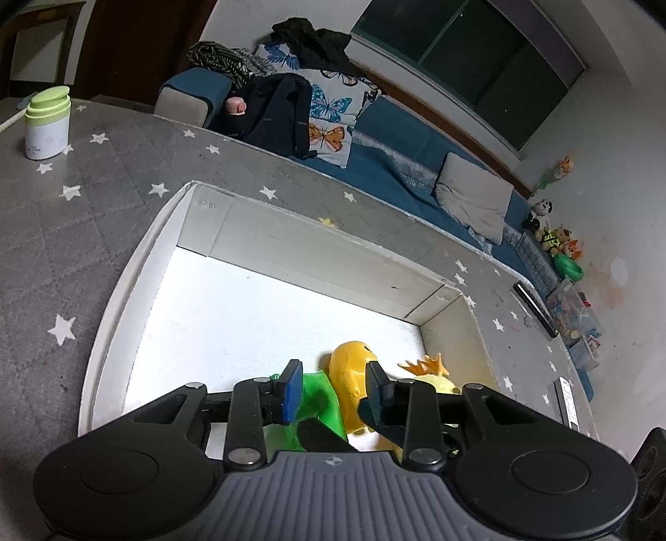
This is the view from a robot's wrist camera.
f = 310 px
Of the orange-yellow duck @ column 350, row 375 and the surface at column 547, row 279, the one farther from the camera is the surface at column 547, row 279.
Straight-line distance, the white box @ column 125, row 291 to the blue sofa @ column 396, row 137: 189 centimetres.
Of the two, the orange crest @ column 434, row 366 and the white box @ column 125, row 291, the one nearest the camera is the white box.
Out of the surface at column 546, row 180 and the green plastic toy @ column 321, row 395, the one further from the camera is the surface at column 546, row 180.
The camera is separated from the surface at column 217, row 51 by 95 centimetres.
